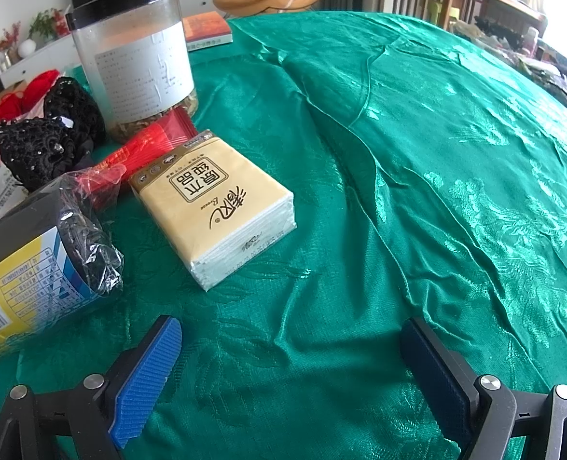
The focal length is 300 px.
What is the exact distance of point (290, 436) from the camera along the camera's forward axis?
87 millimetres

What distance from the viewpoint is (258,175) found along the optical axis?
131 mm

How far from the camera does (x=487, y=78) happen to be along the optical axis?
29.0 cm

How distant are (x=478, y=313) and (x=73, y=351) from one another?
18.7 centimetres

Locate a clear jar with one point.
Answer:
(137, 59)

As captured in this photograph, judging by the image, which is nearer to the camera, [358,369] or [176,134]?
[358,369]

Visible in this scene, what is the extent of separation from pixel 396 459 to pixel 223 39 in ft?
1.43

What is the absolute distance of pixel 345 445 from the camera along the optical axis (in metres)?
0.08

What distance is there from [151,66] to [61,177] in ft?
0.34

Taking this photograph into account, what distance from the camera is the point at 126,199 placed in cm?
15.9

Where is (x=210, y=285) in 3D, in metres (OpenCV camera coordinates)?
(-0.031, 0.023, 0.122)

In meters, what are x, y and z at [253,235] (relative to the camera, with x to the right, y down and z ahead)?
(-0.013, 0.002, 0.123)

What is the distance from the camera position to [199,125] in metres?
0.21

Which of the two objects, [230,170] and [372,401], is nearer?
[372,401]

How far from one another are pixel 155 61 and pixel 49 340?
0.577 ft

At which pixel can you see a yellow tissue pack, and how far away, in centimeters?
[214, 204], 12.2 centimeters

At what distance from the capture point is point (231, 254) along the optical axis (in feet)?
0.40

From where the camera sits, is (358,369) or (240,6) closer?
(358,369)

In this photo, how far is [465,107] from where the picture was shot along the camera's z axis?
229 mm
